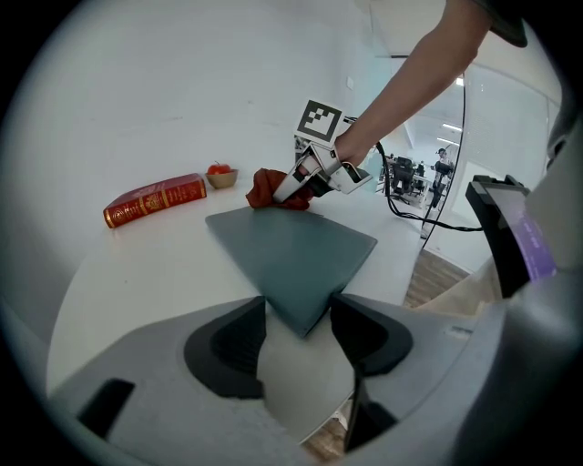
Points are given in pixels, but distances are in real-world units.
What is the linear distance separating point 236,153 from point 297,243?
1.762ft

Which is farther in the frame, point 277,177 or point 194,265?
point 277,177

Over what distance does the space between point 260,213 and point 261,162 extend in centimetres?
45.2

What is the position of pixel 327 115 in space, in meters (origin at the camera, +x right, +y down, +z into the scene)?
(0.049, -0.166, 0.158)

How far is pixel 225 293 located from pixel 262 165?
23.74 inches

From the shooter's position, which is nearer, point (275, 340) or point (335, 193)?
point (275, 340)

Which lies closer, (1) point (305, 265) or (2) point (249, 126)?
(1) point (305, 265)

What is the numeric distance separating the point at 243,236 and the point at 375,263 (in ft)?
0.559

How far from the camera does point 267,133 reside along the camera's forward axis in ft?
1.738

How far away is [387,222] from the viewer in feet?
0.895

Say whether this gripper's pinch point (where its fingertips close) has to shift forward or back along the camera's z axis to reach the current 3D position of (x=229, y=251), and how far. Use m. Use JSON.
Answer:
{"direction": "forward", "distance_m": 0.036}

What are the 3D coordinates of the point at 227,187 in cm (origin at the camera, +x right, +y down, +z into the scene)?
(-22.1, -15.0, 42.3)

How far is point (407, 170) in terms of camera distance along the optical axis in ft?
7.396

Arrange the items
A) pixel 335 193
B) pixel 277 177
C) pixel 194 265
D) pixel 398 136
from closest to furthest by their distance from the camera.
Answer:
pixel 194 265
pixel 277 177
pixel 335 193
pixel 398 136

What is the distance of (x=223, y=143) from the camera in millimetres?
441

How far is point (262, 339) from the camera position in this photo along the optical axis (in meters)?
0.085

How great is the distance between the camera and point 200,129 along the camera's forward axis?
36.4 centimetres

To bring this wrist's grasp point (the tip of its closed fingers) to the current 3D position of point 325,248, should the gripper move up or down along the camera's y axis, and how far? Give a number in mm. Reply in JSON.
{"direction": "up", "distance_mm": 36}

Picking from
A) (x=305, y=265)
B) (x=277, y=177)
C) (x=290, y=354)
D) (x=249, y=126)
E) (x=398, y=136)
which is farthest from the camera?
(x=398, y=136)

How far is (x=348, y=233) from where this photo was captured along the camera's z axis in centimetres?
15.9

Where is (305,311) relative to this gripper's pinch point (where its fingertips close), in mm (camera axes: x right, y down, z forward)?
(1, 7, -15)

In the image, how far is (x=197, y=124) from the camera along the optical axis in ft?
1.138

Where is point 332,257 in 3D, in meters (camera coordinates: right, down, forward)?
(0.038, 0.025, 0.130)

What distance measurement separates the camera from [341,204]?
341mm

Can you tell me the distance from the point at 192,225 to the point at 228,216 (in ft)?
0.351

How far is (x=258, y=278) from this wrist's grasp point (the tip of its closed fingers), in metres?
0.040

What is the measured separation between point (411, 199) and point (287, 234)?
12.870 ft
